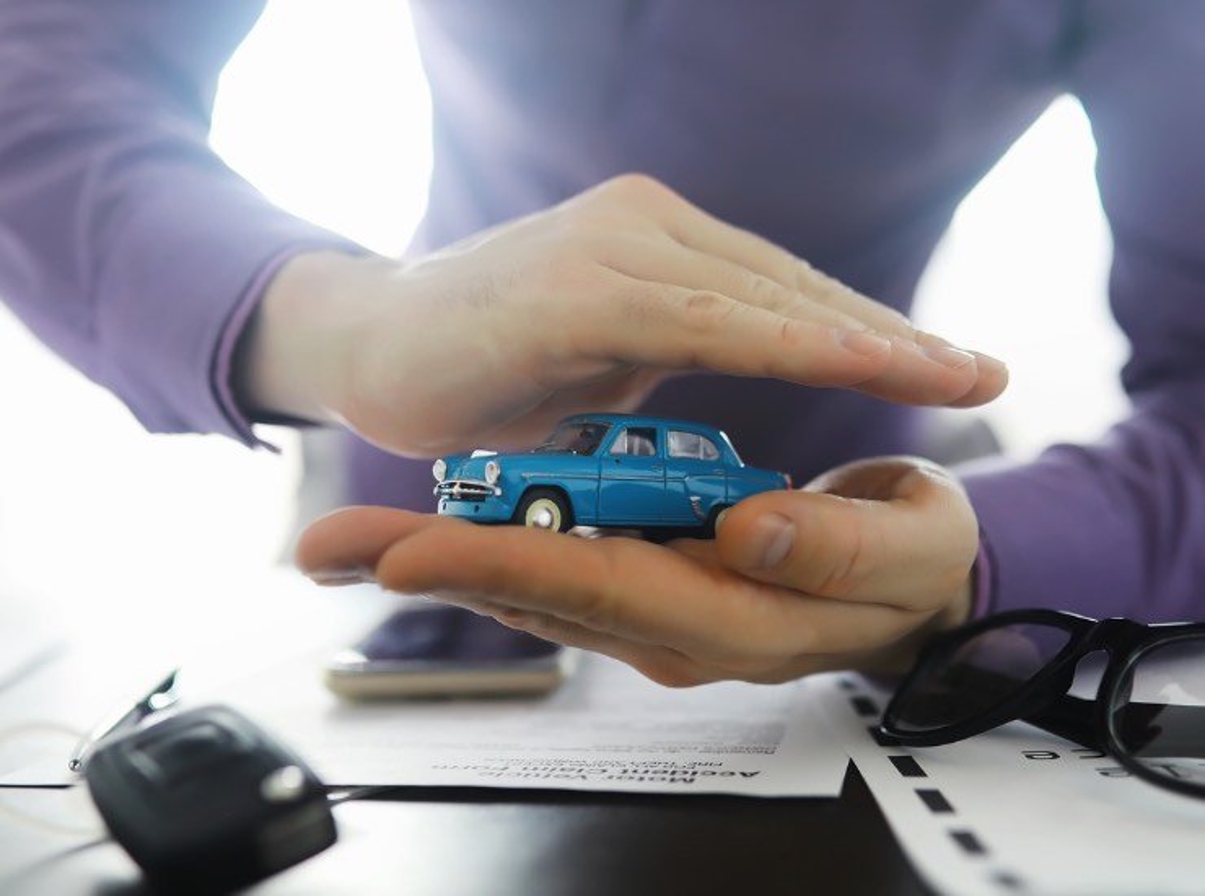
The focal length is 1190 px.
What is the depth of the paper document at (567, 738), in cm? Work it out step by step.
Opposite edges: (210, 698), (827, 714)
Physical span parallel to the image plane ≈ 15.6 cm
Apparent span = √((827 − 210)² + (714 − 698)²) = 617 px
Distance = focal length × physical span ÷ apparent span = 1190 × 15.6 ÷ 617 = 30.1 cm
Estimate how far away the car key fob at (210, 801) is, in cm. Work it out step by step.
Opposite edges: (116, 841), (300, 758)
Physical span parallel to the image plane ≈ 3.8 cm
Apparent span = √((300 − 116)² + (841 − 758)²) = 202 px
Distance = focal length × physical span ÷ apparent span = 1190 × 3.8 ÷ 202 = 22.4 cm
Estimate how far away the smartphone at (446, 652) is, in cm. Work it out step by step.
Opposite edges: (325, 668), (566, 662)
Physical span parallel to the image plane ≈ 7.0 cm
Apparent span = √((566 − 325)² + (668 − 662)²) = 241 px
Distance = focal length × physical span ÷ apparent span = 1190 × 7.0 ÷ 241 = 34.6 cm
